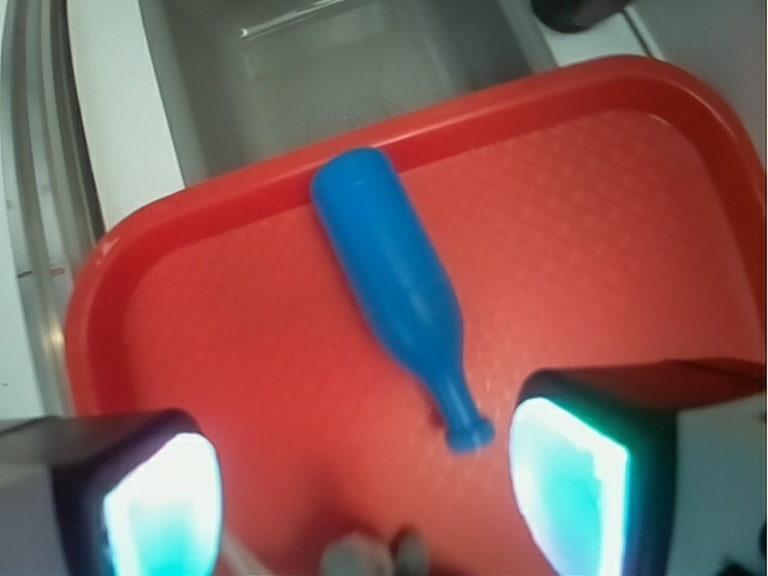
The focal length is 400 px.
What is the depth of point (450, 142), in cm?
16.3
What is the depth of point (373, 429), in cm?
15.5
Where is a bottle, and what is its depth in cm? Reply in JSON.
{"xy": [396, 281], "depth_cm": 13.5}
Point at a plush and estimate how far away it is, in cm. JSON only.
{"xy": [366, 555], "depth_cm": 10.5}
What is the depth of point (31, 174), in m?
0.174
